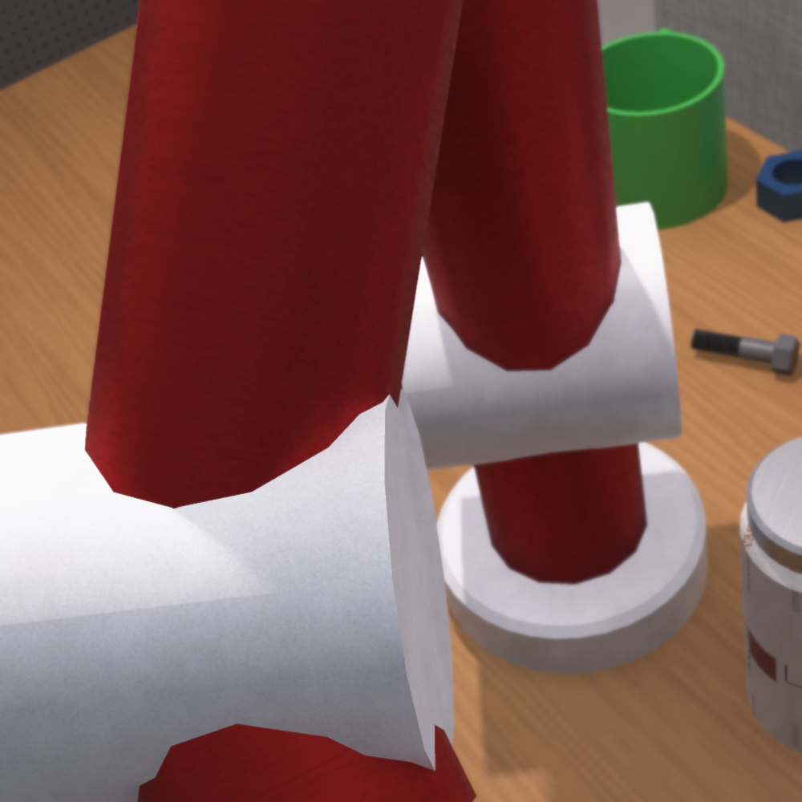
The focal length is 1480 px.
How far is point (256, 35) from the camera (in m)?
0.309
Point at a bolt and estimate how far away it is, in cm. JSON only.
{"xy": [751, 349], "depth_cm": 77.4}
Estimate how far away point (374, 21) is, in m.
0.313
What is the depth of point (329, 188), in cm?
31.7
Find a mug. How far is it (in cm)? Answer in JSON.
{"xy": [672, 139], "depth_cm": 83.2}
